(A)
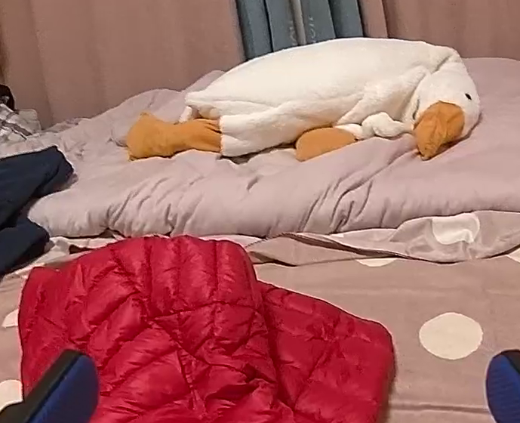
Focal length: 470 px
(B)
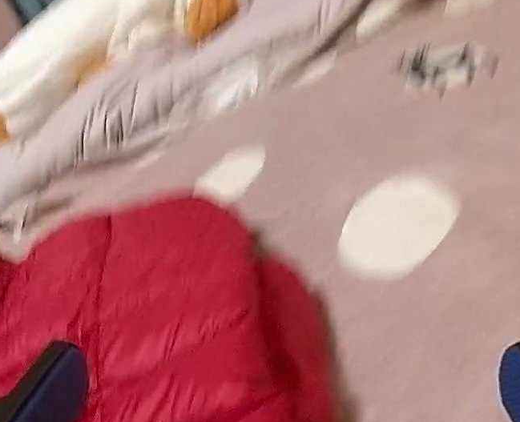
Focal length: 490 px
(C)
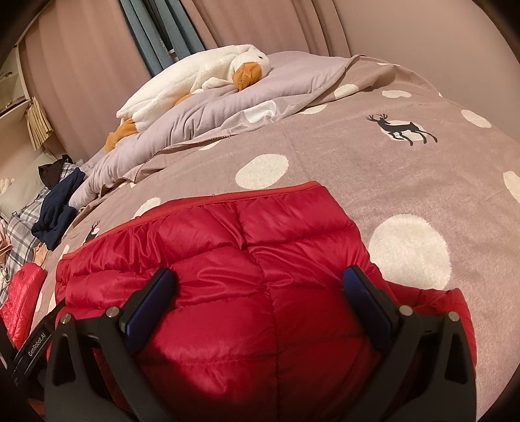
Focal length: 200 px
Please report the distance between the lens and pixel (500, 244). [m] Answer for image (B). 0.208 meters
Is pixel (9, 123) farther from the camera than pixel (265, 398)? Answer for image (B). Yes
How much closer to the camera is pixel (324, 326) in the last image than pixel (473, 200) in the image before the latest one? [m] 0.161 meters
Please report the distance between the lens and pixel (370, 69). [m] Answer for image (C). 0.324 meters
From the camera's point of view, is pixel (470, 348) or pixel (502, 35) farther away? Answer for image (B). Pixel (502, 35)
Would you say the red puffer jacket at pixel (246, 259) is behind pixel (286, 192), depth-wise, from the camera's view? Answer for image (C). No
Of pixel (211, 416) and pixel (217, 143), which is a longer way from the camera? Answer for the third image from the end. Pixel (217, 143)
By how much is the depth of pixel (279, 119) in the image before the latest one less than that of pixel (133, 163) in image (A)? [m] 0.502 meters
